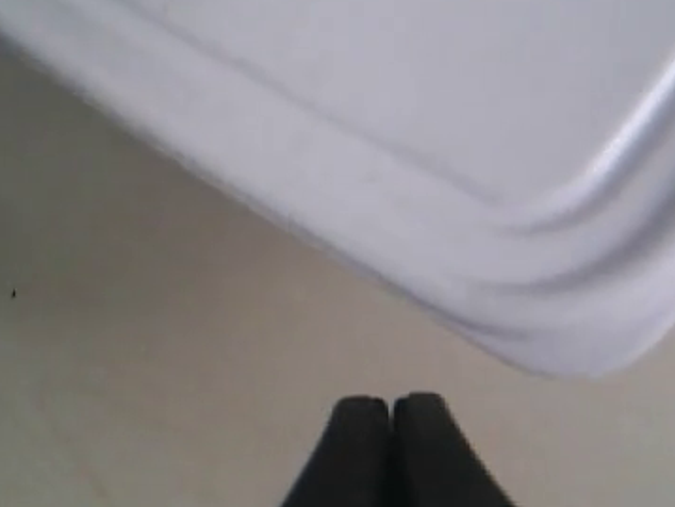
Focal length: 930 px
1. i need the depth for point (195,479)
(1) 20 centimeters
(2) 29 centimeters
1
2. What distance separates point (97,55) from the camera?
(1) 14 centimeters
(2) 7 centimeters
1
3. Point (668,338): more than 8 centimeters from the lens or not?
(1) Yes
(2) No
1
4. I'd like to know which is nearer the camera: point (21,81) or point (496,72).
(1) point (496,72)
(2) point (21,81)
1
